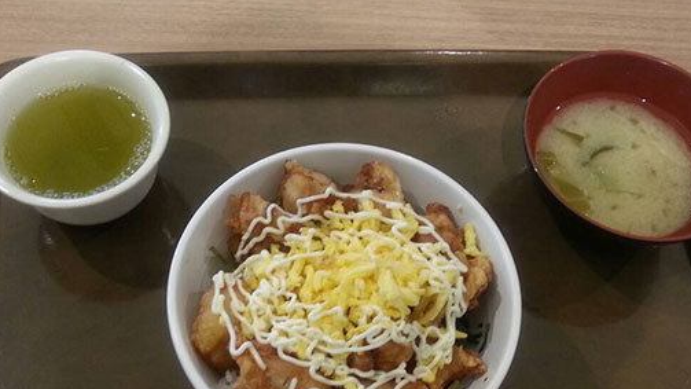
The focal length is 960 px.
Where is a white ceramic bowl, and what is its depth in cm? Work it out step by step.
Location: (341, 171)
Edges: (173, 264), (519, 319)
Span in pixels = sqrt((519 - 173)^2 + (319 - 264)^2) = 350 px
True span: about 16.1 cm
Depth = focal length * true span / span in pixels = 960 * 16.1 / 350 = 44.2 cm
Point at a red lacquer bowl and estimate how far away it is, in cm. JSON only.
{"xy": [665, 103], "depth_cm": 53.1}
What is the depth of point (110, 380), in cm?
46.6
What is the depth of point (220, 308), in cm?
42.2
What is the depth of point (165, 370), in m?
0.47
